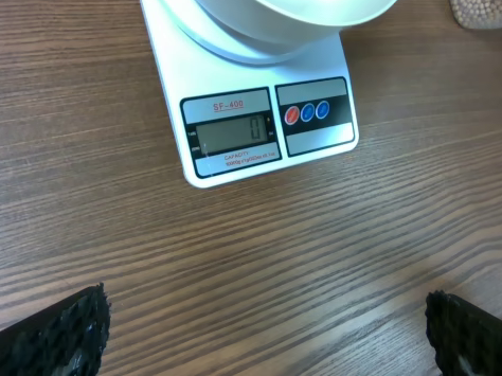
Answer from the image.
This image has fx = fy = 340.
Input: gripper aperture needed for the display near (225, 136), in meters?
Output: approximately 0.019 m
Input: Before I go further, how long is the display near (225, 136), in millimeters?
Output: approximately 49 mm
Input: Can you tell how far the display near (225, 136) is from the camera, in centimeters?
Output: approximately 24.2 cm
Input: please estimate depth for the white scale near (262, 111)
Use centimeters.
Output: approximately 25.4 cm
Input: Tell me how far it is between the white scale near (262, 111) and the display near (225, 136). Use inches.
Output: approximately 1.4 in
